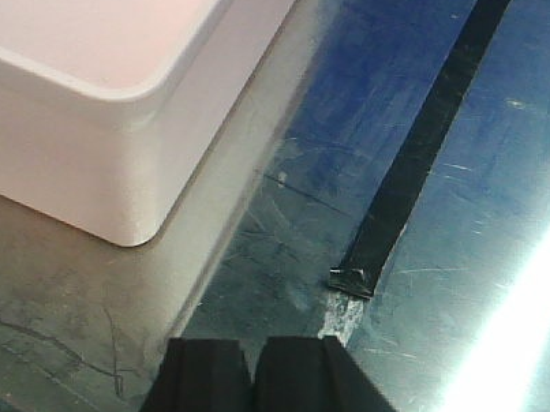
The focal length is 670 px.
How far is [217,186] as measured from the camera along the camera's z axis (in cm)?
28.3

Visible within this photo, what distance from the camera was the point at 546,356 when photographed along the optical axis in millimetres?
259

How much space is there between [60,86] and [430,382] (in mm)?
163

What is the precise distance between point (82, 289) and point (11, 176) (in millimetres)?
49

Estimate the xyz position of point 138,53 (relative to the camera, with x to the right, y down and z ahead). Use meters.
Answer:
(-0.063, -0.071, 0.312)

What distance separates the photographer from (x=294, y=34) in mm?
341

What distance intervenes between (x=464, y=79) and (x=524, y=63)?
36mm

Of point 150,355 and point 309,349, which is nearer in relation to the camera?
point 309,349

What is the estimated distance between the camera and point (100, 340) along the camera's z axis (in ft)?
0.790

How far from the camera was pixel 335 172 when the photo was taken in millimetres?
295

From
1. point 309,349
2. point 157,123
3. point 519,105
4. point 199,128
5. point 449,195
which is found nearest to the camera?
point 309,349

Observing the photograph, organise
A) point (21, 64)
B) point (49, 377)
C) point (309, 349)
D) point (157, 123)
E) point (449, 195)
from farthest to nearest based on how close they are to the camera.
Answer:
point (449, 195) > point (49, 377) > point (157, 123) > point (21, 64) > point (309, 349)

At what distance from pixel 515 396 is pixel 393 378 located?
1.75 inches

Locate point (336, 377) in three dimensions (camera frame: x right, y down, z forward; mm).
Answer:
(9, 24, 96)

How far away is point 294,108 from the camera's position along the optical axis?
313 mm

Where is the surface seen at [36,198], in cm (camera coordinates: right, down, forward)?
(-9.0, -0.3, 25.2)

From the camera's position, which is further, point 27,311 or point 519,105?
point 519,105

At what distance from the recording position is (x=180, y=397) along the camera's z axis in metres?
0.092

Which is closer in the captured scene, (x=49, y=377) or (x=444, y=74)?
(x=49, y=377)

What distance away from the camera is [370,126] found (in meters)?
0.313

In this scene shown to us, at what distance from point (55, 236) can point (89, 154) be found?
2.50 inches

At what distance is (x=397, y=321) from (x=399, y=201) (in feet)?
0.184

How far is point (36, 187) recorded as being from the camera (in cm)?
24.4
